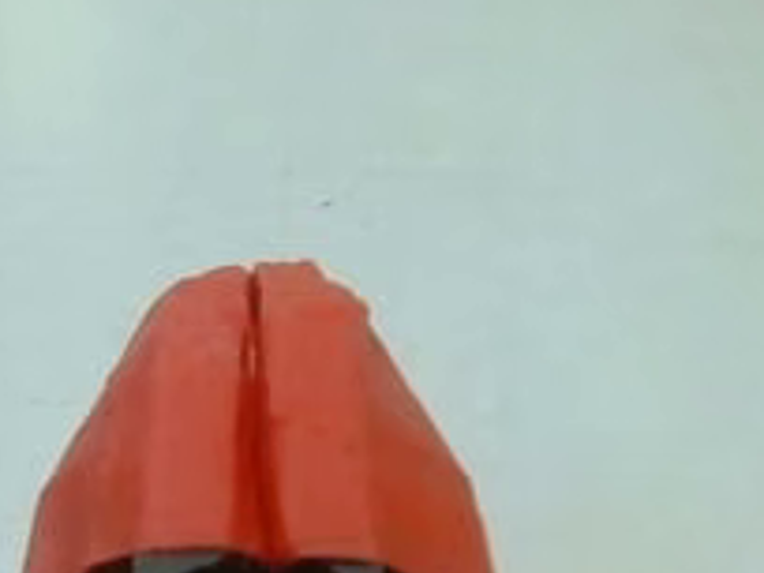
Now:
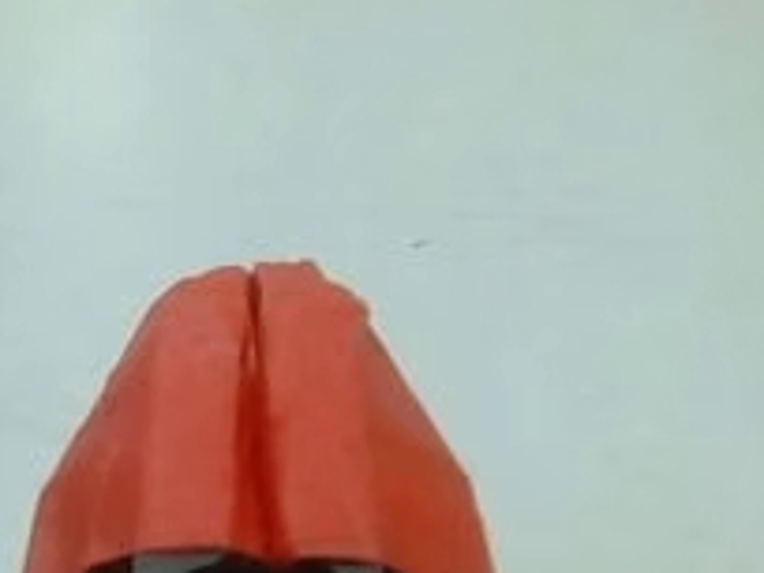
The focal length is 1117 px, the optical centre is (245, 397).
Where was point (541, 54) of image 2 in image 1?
[467, 2]
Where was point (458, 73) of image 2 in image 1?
[383, 23]
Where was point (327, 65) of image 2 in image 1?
[250, 20]
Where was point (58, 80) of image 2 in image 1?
out of view
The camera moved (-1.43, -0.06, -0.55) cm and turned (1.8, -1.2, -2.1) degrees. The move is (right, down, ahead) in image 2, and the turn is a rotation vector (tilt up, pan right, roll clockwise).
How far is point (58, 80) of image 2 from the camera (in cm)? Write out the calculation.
Same point in image 1: out of view, so can't triangulate
Depth ≈ 39.9 cm
